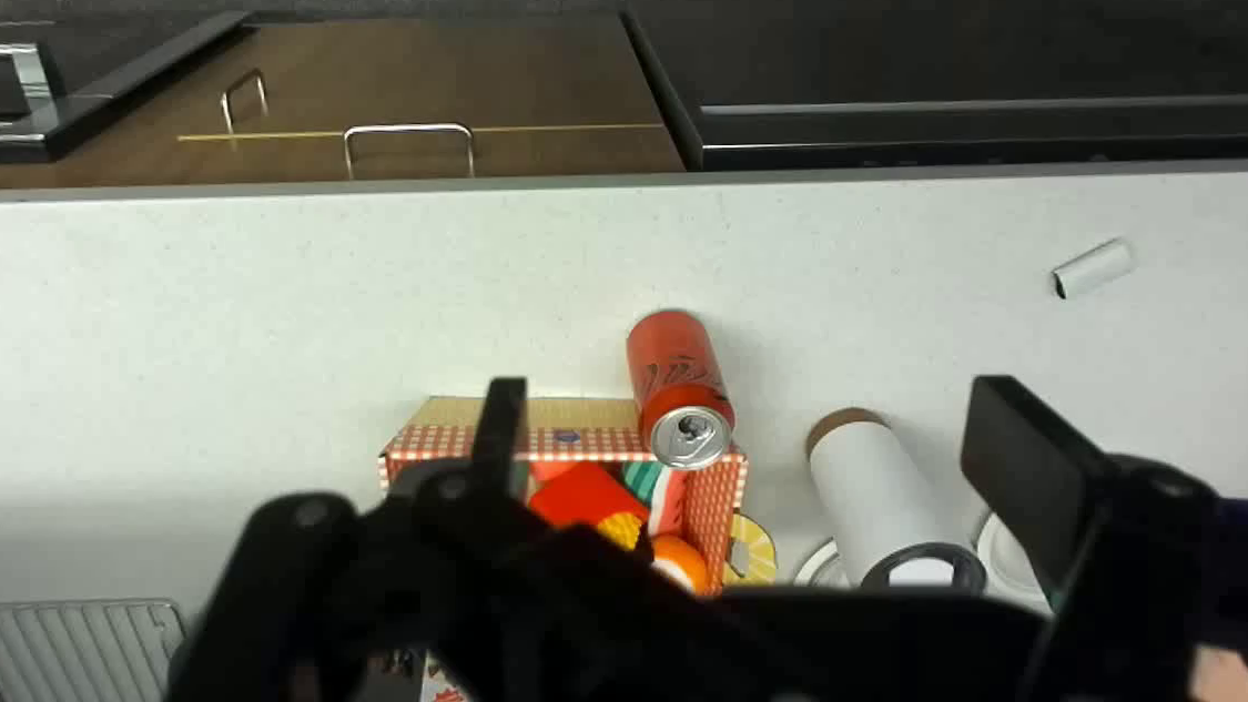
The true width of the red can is 0.06m.
